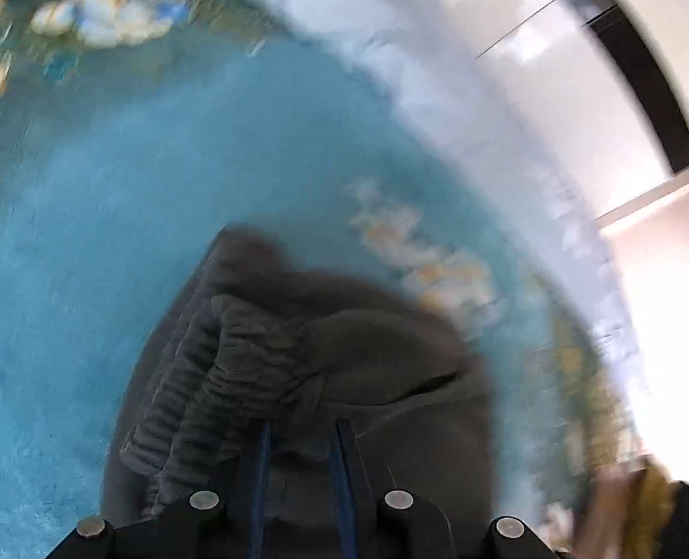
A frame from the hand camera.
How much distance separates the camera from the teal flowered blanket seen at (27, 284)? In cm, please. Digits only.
14.4

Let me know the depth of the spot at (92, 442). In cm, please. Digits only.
13.2

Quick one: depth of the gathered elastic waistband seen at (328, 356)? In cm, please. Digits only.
14.2

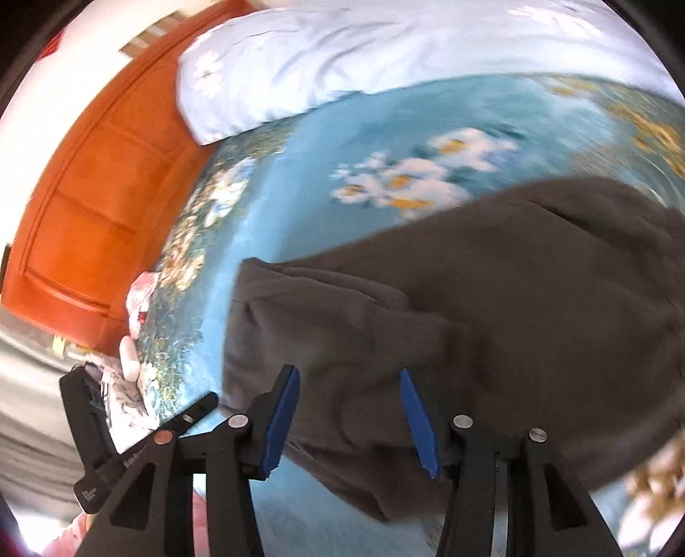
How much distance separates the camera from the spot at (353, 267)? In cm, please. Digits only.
23.1

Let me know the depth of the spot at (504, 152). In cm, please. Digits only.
19.8

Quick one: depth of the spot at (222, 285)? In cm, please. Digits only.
40.2

